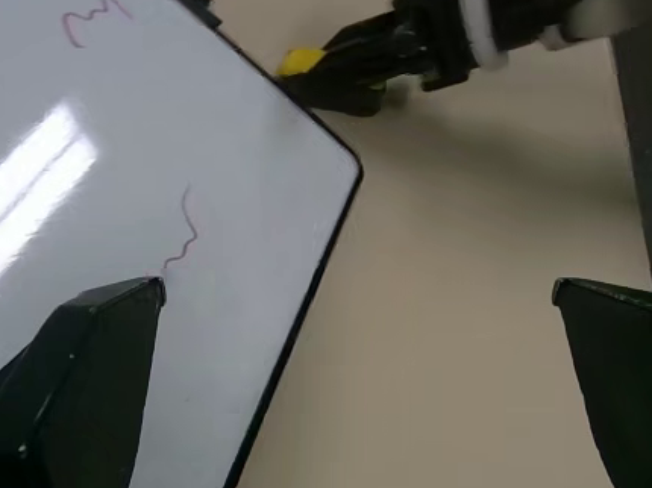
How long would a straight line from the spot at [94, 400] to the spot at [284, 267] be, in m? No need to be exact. 0.19m
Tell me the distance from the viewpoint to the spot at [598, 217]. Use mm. 341mm
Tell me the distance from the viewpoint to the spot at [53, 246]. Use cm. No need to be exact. 20cm
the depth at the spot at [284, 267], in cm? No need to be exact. 26cm
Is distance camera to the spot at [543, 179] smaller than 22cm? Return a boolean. False
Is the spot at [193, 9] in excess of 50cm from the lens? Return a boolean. False
